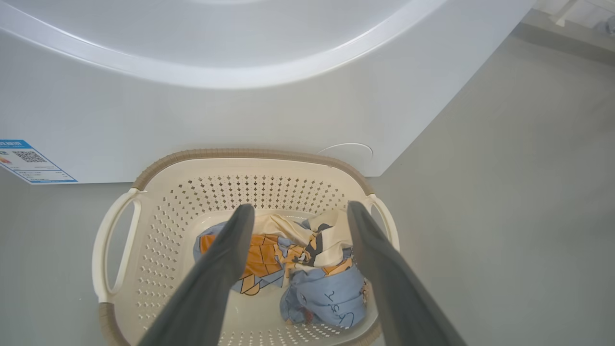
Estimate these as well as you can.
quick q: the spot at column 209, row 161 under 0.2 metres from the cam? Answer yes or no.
no
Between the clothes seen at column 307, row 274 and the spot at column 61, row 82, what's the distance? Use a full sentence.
As the crow flies, the clothes seen at column 307, row 274 to the spot at column 61, row 82 is 0.292 metres.
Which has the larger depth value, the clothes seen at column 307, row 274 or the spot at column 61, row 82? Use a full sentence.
Given the clothes seen at column 307, row 274 and the spot at column 61, row 82, the farther one from the lens is the clothes seen at column 307, row 274.
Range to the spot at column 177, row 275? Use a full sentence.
The spot at column 177, row 275 sits 0.297 metres from the camera.
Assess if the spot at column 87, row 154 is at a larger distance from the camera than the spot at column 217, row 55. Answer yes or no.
yes
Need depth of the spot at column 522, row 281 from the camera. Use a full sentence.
In this image, the depth of the spot at column 522, row 281 is roughly 0.404 metres.
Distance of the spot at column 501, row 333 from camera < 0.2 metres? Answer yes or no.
no
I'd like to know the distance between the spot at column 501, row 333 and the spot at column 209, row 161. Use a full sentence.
The segment joining the spot at column 501, row 333 and the spot at column 209, row 161 has a length of 0.502 metres.
